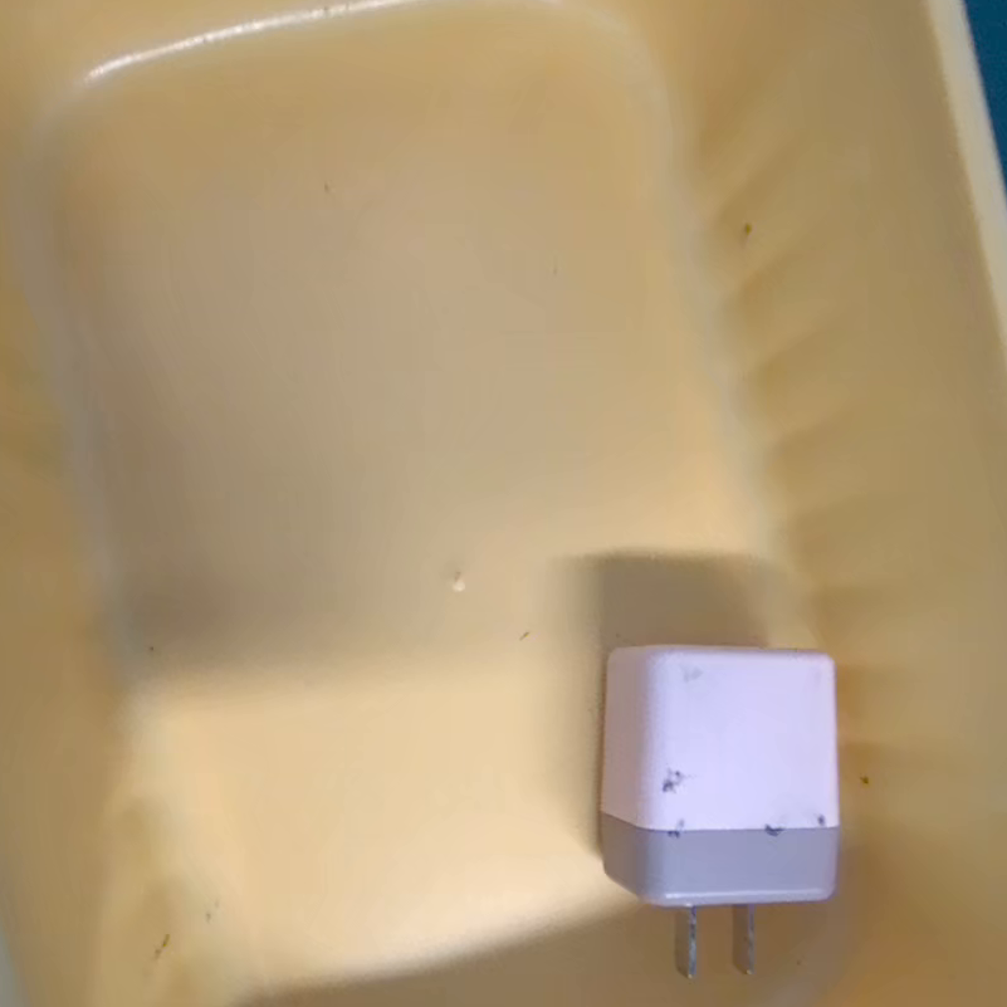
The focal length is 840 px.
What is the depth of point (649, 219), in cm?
17.8
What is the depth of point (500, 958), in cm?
17.8
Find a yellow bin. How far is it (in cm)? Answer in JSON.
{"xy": [995, 460], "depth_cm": 12.6}
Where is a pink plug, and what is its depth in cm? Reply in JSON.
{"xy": [718, 747], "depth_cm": 15.7}
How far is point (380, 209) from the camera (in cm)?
17.1
